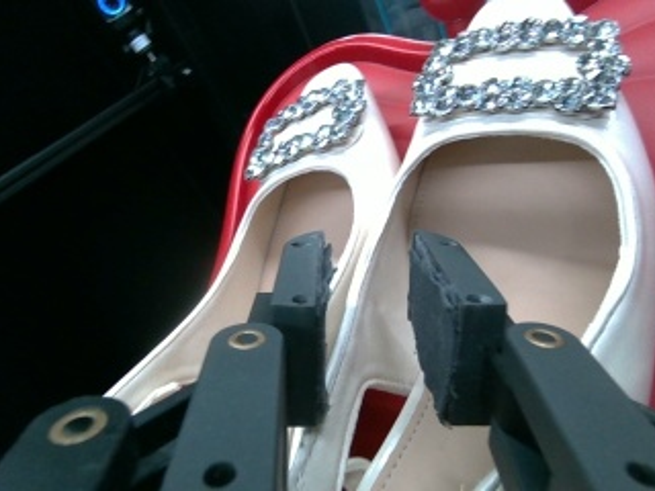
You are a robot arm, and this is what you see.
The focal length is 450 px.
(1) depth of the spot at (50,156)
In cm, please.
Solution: roughly 91 cm
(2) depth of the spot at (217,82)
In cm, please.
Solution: roughly 120 cm
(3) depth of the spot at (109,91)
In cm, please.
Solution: roughly 102 cm
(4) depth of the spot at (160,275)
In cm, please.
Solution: roughly 114 cm
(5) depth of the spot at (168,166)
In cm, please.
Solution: roughly 114 cm
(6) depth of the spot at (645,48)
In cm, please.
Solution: roughly 16 cm
